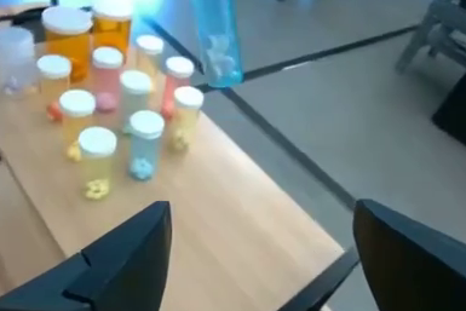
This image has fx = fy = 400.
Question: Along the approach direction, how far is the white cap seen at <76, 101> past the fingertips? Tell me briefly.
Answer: Something like 0.207 m.

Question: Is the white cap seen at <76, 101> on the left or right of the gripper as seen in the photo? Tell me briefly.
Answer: Left, judging by the image.

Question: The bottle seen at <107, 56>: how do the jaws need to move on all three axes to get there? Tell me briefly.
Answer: The fingertips need to go 0.127 m left, 0.013 m up and 0.269 m forward.

